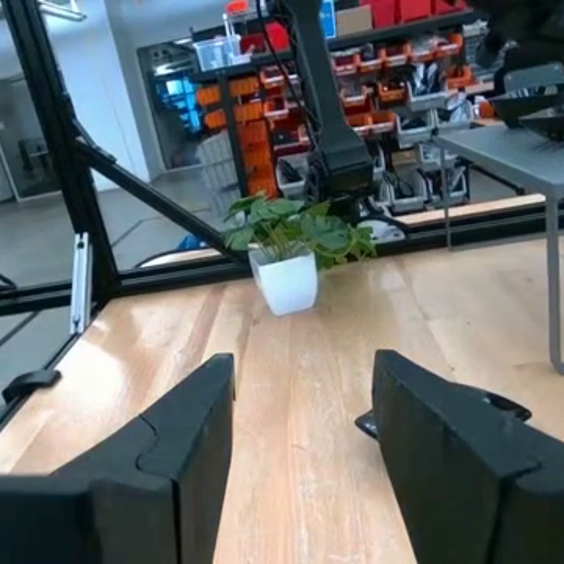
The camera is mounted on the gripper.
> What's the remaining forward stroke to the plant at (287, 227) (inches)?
17.3 inches.
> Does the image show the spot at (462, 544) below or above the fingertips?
Below.
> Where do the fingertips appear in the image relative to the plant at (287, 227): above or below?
Below.
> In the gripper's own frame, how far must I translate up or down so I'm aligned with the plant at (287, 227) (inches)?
3.1 inches down.
